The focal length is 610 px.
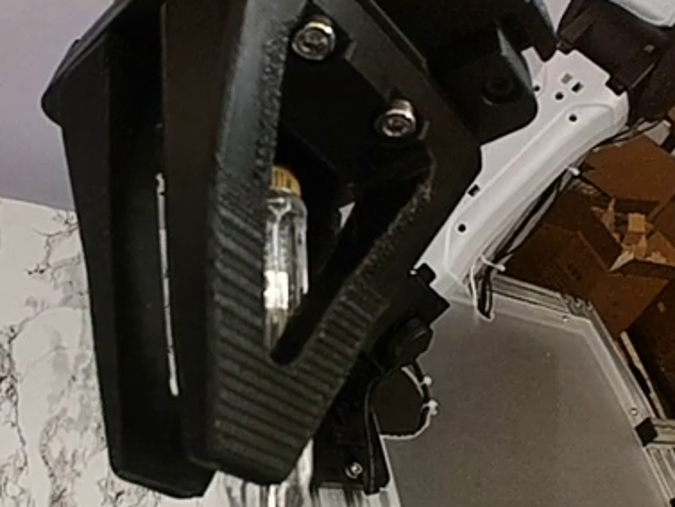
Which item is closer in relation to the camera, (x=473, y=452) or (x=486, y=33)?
(x=486, y=33)

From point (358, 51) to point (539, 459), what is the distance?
1.858ft

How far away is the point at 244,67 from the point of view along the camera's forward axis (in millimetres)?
76

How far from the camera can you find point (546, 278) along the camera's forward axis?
197.0cm

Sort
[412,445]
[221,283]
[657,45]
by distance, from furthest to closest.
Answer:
[412,445]
[657,45]
[221,283]

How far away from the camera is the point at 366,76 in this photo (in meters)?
0.09

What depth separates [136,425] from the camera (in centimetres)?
7.9

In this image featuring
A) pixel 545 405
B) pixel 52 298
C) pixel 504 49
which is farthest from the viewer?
pixel 545 405

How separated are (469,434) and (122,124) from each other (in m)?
0.52

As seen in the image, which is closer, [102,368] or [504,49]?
[102,368]

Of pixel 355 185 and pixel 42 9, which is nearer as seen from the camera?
pixel 355 185

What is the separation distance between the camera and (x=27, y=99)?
19.31 inches

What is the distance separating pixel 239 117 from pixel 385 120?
1.25 inches

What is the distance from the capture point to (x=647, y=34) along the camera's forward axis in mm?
344

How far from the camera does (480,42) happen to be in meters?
0.11

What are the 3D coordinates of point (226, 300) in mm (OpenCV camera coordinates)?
(-13, 6, 71)

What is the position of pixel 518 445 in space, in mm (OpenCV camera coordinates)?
(184, 186, 567)

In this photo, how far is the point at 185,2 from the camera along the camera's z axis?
3.25 inches

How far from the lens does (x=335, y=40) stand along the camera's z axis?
0.299 ft

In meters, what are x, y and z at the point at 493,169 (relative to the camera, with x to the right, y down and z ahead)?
(0.101, -0.055, 0.384)

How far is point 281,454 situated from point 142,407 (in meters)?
0.02

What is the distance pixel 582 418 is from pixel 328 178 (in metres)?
0.64

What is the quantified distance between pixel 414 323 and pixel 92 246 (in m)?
0.33
